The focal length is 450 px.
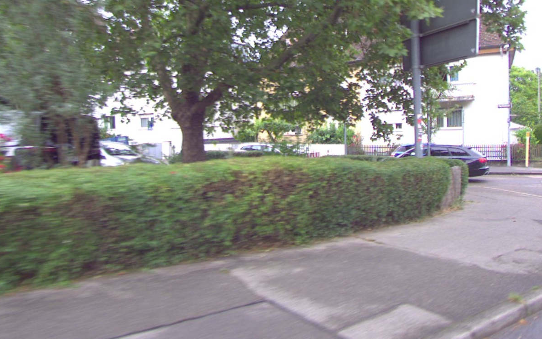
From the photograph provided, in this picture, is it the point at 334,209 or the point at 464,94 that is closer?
the point at 334,209

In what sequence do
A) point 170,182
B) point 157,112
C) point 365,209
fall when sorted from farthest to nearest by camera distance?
point 157,112 > point 365,209 > point 170,182

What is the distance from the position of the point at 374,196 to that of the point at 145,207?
3.78 m

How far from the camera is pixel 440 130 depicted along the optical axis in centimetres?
2972

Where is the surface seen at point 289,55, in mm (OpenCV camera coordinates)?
(523, -3242, 13220)

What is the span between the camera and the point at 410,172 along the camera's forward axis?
24.9 feet

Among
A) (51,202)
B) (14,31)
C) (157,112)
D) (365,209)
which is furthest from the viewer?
(157,112)

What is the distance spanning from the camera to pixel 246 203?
17.4 feet

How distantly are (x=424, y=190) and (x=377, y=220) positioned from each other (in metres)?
1.31

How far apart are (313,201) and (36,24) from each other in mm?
4157

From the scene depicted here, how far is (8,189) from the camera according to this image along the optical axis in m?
3.77

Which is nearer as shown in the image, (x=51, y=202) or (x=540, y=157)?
(x=51, y=202)

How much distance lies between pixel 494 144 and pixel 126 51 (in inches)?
1019

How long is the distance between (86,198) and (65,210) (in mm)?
211

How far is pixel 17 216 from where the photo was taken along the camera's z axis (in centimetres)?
389

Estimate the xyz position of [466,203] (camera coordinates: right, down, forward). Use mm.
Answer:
(4415, 723, 10527)

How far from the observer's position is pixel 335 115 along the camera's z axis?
11.4 metres

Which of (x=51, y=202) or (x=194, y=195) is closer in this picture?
(x=51, y=202)

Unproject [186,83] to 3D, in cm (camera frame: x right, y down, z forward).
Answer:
(-192, -188, 1011)

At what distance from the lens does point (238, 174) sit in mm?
5332

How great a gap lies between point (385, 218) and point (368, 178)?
1035 millimetres

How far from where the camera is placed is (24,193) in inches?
153

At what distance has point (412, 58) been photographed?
1006 centimetres
